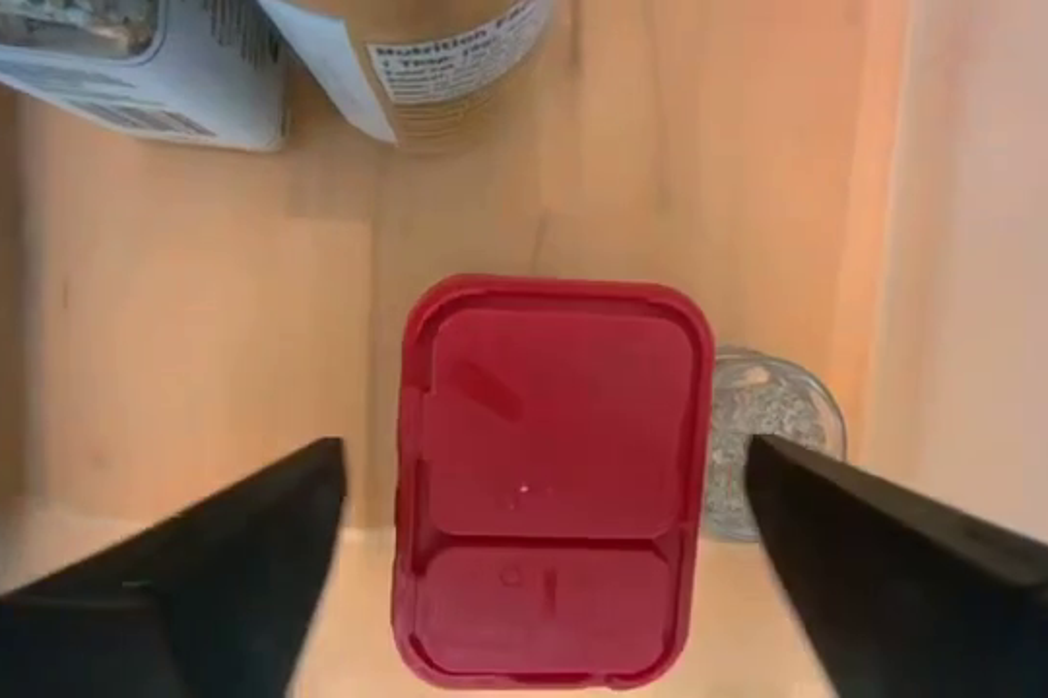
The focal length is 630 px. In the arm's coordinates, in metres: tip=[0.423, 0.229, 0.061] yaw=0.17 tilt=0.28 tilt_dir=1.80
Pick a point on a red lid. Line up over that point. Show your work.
Red lid: pixel (557, 377)
Where the gripper would land: (556, 464)
Error right in the image: about -0.001 m
Error up in the image: about 0.017 m
Image right, in the arm's axes = (cos(yaw), sin(yaw)) = (cos(0.17), sin(0.17)) = (0.986, 0.169)
Image up, in the arm's axes = (-sin(yaw), cos(yaw)) = (-0.169, 0.986)
Move = error right * image right + error up * image up = -0.001 * (0.986, 0.169) + 0.017 * (-0.169, 0.986) = (-0.004, 0.017) m
Goal = tip + move = (0.423, 0.229) + (-0.004, 0.017) = (0.419, 0.246) m
Distance to move = sqrt((-0.004)^2 + 0.017^2) = 0.017 m
Lined up to begin with (within 0.02 m)? 0.017 < 0.02, so yes
